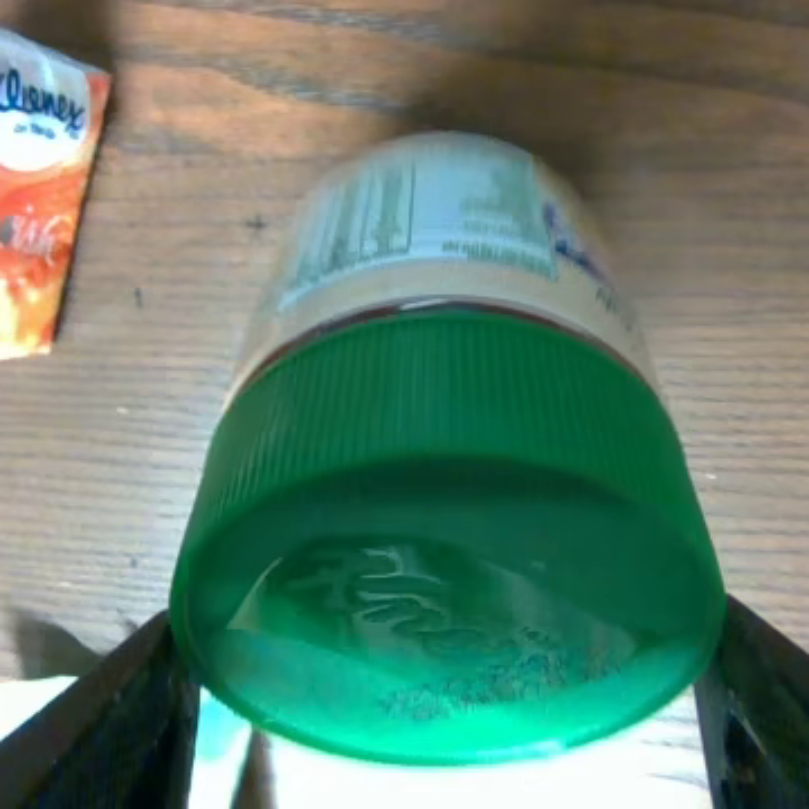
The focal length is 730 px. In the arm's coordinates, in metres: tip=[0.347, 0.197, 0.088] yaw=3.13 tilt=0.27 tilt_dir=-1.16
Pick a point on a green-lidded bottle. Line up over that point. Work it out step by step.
Green-lidded bottle: at (448, 594)
Spot straight below the gripper: (432, 668)
Gap right in the picture ≈ 0.003 m
Gap up in the picture ≈ 0.016 m
Picture right, in the arm's axes = (cos(yaw), sin(yaw)) = (cos(3.13), sin(3.13)) = (-1.000, 0.012)
Picture up, in the arm's axes = (-sin(yaw), cos(yaw)) = (-0.012, -1.000)
Move = gap right × picture right + gap up × picture up = 0.003 × (-1.000, 0.012) + 0.016 × (-0.012, -1.000) = (-0.003, -0.016) m
Goal = tip + move = (0.347, 0.197) + (-0.003, -0.016) = (0.344, 0.181) m
Length of the move = √((-0.003)² + (-0.016)²) = 0.016 m
Lined up before the move (within 0.02 m)? 0.016 < 0.02, so yes
